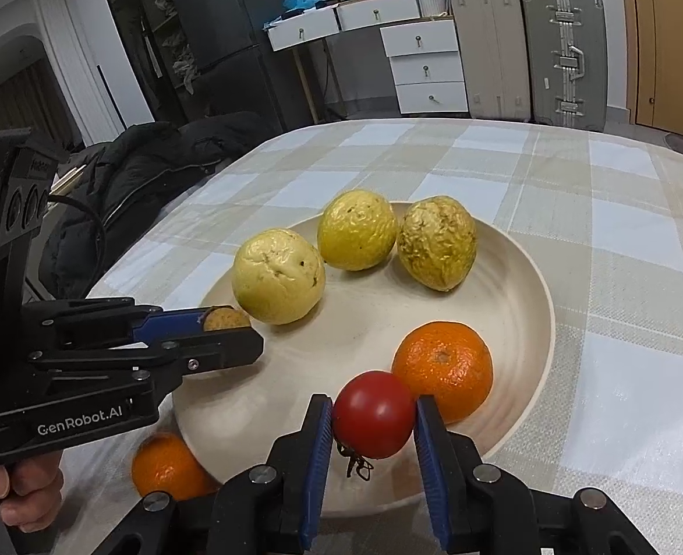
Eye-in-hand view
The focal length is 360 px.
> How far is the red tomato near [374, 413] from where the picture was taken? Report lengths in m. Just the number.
0.104
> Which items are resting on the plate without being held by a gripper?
Three yellowish wrinkled fruits and one orange citrus fruit
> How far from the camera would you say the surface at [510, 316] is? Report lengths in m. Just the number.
0.165
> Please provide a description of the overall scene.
Two black grippers are working over a pale plate on a cloth-covered table, one holding a red tomato and the other a small round brown item. Several pieces of fruit rest on the plate, and another orange fruit lies beside it. A dark padded garment, white drawers and hard-sided cases are visible in the background.
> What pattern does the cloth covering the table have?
A checked pattern
